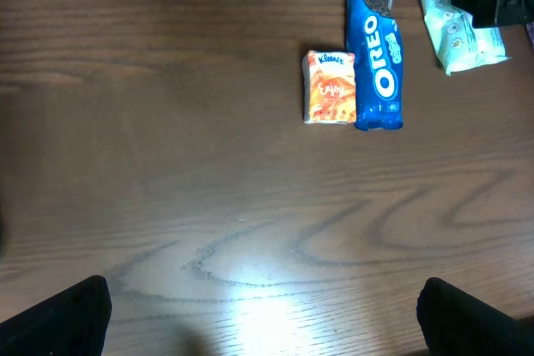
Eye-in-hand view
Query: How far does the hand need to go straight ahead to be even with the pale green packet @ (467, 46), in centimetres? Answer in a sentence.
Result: Moving straight along its axis, the tool tip reaches the level of the pale green packet @ (467, 46) after 32.9 cm.
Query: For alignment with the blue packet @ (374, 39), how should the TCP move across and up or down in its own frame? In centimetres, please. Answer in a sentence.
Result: In the tool frame, pointing the fingers straight at the blue packet @ (374, 39) calls for a shift of 11.8 cm to the right and 5.6 cm up.
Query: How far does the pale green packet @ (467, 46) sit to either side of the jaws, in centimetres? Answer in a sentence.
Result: The lateral offset of the pale green packet @ (467, 46) from the gripper fingertips is 23.6 cm to the right.
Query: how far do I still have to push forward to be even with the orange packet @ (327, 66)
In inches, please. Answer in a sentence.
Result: Along where the gripper points, the separation between its tips and the orange packet @ (327, 66) is 11.2 in.
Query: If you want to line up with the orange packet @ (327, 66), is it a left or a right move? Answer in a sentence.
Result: For alignment with the orange packet @ (327, 66), the direction of travel is right.
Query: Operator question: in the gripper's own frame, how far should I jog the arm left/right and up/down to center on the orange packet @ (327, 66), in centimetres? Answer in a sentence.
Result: Aligning the claw with the orange packet @ (327, 66) in the tool frame takes 6.8 cm to the right and 3.1 cm up.
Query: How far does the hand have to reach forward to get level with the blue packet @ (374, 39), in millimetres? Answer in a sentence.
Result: In the gripper's forward direction, the gap from the tips to the blue packet @ (374, 39) measures 299 mm.
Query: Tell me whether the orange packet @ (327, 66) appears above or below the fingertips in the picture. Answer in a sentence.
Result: In the picture, the orange packet @ (327, 66) is above the fingertips.
